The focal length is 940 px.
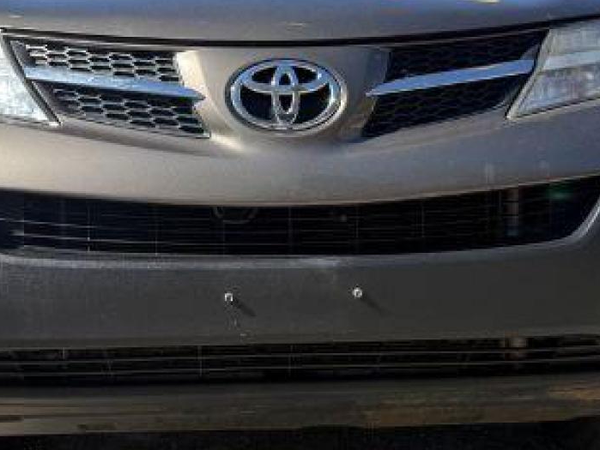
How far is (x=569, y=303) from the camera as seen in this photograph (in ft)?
5.43

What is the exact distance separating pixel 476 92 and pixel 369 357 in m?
0.53

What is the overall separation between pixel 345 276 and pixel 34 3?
2.82 ft

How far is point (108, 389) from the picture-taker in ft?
5.49

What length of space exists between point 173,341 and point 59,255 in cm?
25

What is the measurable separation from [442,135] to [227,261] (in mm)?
442

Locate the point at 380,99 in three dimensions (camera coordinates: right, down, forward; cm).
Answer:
(15, -23, 171)

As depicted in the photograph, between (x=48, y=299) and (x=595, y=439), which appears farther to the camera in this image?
(x=595, y=439)

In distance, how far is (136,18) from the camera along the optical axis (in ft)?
5.74

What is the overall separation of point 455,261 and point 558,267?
0.18 metres

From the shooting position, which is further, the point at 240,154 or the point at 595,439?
the point at 595,439

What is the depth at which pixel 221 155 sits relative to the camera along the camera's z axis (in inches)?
64.0

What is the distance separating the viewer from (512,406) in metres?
1.75

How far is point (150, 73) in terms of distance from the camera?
171 cm

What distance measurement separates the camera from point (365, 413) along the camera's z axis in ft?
5.66

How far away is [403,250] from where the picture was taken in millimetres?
1668

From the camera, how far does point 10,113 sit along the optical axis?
1.67 meters

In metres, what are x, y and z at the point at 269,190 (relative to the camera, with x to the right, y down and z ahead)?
(-0.05, -0.06, 1.60)

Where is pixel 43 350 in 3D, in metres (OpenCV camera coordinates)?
(-0.44, 0.22, 1.63)

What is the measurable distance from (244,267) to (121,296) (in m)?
0.21

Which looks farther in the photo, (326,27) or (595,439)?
(595,439)
